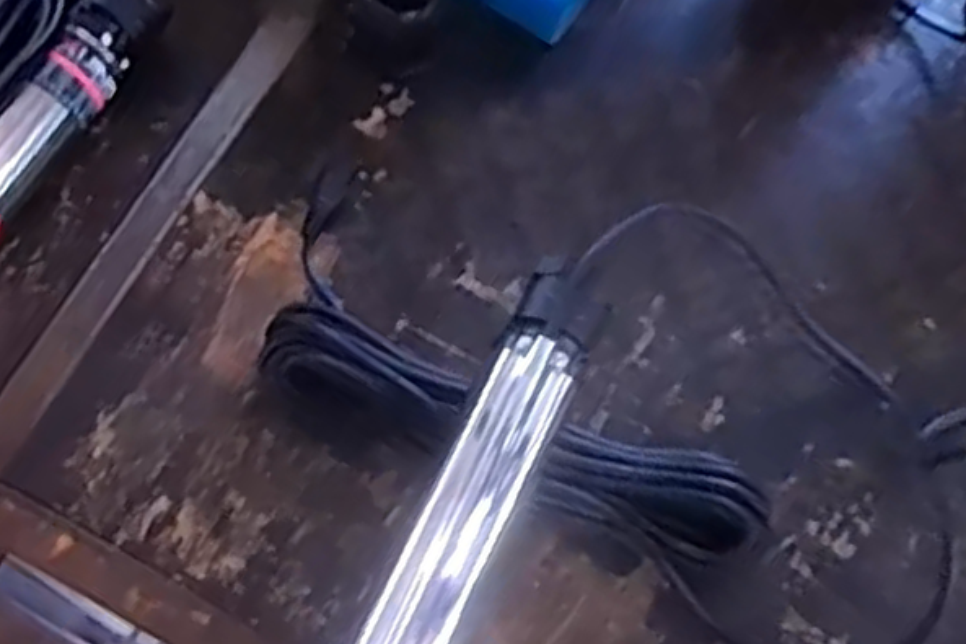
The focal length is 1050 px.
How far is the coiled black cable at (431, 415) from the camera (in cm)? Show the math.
Opposite edges: (262, 339), (763, 532)
Actual size ≈ 35.2 cm
Size in the image = √((763 − 262)² + (532 − 339)²) = 537 px
Distance from the camera = focal length × actual size / size in the image = 1050 × 35.2 / 537 = 68.8 cm
